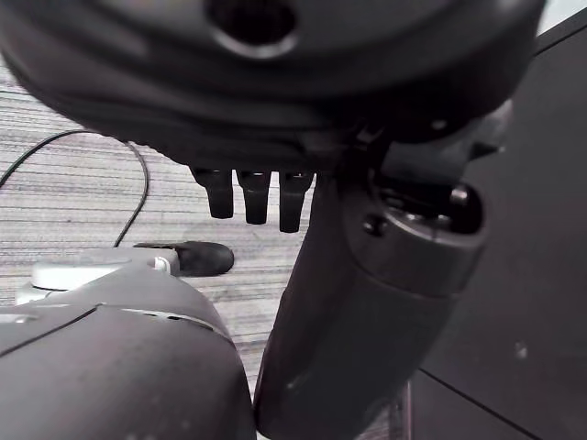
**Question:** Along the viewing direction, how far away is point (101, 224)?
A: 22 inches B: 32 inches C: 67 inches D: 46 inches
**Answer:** A

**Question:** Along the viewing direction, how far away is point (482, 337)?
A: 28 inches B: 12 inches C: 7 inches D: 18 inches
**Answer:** B

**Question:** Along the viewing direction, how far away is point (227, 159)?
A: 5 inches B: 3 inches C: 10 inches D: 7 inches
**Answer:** B

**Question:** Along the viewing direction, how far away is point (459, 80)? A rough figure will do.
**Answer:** 2 inches

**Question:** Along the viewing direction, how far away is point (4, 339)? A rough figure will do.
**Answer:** 4 inches

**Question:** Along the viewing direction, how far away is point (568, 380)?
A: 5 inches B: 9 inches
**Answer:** B

